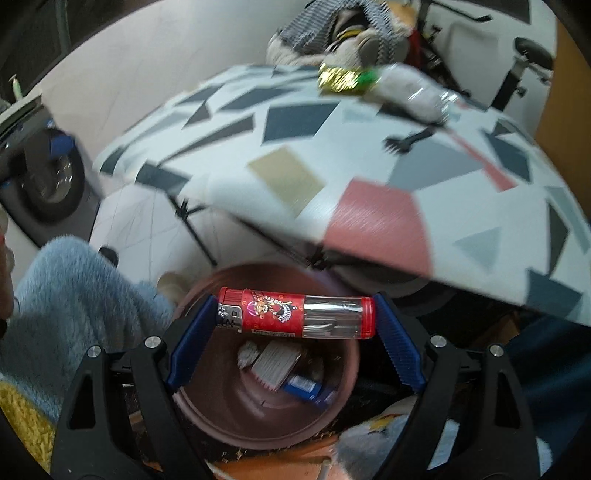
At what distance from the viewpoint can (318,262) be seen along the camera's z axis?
0.42 m

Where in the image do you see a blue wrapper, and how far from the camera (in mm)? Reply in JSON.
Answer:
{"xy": [306, 388], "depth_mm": 354}

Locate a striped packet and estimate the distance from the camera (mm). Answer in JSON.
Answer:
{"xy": [275, 364], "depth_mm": 389}

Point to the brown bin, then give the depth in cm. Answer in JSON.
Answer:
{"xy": [343, 384], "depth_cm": 22.0}

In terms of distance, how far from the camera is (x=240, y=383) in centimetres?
41.8

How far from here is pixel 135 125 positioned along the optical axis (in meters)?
0.40

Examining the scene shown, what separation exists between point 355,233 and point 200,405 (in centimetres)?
31.0

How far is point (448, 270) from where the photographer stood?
0.14 m

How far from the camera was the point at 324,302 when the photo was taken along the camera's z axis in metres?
0.12

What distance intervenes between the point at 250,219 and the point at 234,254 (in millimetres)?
596

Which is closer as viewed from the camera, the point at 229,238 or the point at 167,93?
the point at 229,238

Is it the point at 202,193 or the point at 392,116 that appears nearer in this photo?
the point at 202,193

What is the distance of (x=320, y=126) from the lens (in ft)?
0.85

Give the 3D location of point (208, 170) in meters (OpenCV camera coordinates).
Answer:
(-0.093, -0.071, 0.223)

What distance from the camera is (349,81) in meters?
0.33

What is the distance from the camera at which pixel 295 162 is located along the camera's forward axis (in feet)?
0.70

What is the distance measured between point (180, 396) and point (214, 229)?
0.68 metres

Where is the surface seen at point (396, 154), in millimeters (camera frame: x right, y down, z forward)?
(106, -87, 213)

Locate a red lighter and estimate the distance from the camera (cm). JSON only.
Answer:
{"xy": [295, 313], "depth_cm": 11.0}

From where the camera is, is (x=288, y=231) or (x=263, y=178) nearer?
(x=288, y=231)

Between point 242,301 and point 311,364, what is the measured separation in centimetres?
37.1

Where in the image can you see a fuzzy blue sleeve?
(74, 295)
